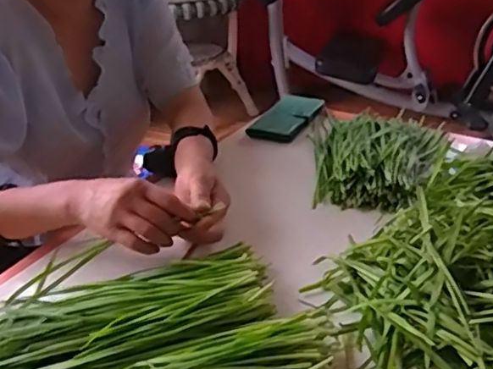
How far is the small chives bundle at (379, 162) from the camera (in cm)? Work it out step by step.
Endpoints: (313, 144), (447, 144)
Actual size ≈ 19.2 cm
Size in the image = 447 - 313 = 134 px
Focal length ≈ 580 px
Depth = focal length * actual size / size in the image = 580 * 19.2 / 134 = 83.1 cm
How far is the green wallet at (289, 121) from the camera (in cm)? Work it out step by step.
Endpoints: (246, 133), (324, 101)
Actual size ≈ 14.1 cm
Size in the image = sqrt((324 - 246)^2 + (133 - 101)^2) = 84 px
Depth = focal length * actual size / size in the image = 580 * 14.1 / 84 = 97.4 cm
